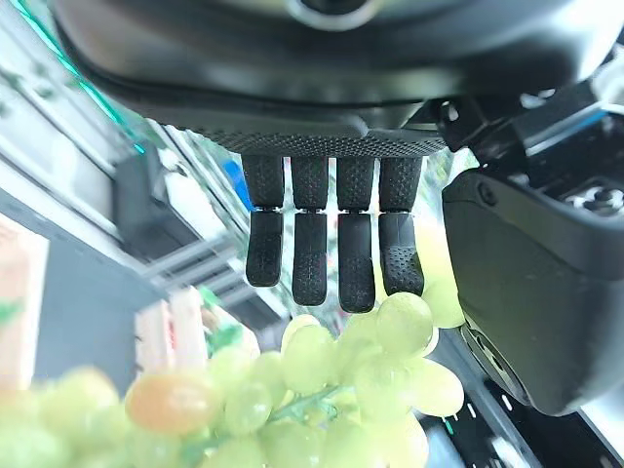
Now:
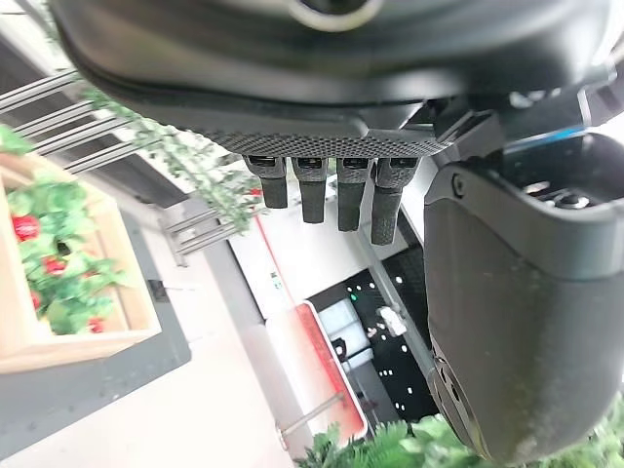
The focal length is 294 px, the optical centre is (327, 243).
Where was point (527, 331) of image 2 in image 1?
on the gripper
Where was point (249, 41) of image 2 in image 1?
on the gripper
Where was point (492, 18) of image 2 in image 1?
on the gripper
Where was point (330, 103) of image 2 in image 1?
on the gripper
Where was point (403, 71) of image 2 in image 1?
on the gripper
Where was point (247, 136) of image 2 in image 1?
on the gripper
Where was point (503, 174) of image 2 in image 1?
on the gripper
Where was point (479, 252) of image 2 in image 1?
on the gripper
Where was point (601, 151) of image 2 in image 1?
on the gripper
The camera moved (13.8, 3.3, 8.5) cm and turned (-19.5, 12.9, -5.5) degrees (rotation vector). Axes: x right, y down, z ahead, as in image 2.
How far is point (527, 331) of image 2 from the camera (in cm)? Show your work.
Match in image 1: it moves with the camera, so can't triangulate
Estimated depth ≈ 5.9 cm
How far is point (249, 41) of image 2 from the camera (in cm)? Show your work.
Match in image 1: it moves with the camera, so can't triangulate
Estimated depth ≈ 4.5 cm
